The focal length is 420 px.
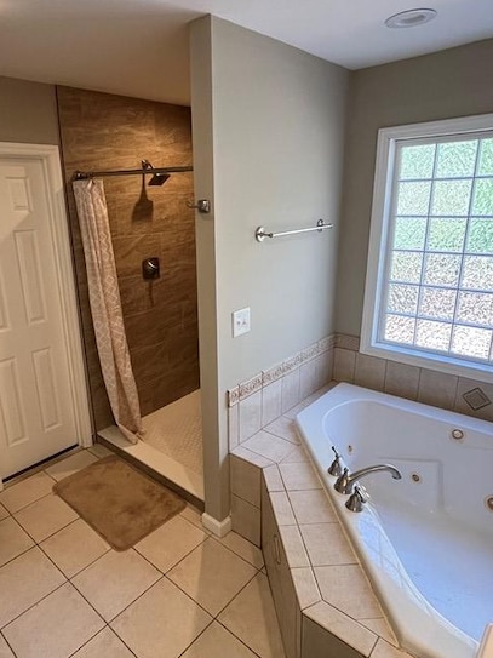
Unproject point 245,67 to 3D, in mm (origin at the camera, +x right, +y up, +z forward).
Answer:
(-14, 1092, 1728)

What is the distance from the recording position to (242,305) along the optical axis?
6.58ft

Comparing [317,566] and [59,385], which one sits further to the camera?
[59,385]

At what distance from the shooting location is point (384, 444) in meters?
2.52

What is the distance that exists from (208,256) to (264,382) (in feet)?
2.66

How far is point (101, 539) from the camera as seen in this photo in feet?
7.11

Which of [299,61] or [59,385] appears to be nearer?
[299,61]

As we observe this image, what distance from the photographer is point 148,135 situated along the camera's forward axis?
2835 mm

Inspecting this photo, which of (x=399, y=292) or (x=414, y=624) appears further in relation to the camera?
(x=399, y=292)

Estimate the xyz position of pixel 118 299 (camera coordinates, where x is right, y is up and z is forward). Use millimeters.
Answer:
(-843, 191, 2630)

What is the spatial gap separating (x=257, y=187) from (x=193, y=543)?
5.94 ft

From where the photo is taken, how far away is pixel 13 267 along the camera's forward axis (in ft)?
7.68

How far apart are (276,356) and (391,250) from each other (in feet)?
3.14

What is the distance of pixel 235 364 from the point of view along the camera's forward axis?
2042mm

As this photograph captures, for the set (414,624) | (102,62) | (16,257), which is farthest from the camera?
(16,257)

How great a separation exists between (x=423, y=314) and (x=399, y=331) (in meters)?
0.18

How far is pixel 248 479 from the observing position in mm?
2093

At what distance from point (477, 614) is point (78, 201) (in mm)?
2791

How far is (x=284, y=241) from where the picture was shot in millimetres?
2192

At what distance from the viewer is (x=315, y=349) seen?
269cm

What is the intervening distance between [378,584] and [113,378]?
1947 millimetres

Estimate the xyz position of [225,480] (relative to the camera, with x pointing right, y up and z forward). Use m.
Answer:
(-0.12, -0.78, 2.16)

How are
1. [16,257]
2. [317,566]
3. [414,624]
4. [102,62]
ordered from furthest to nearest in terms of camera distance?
1. [16,257]
2. [102,62]
3. [317,566]
4. [414,624]
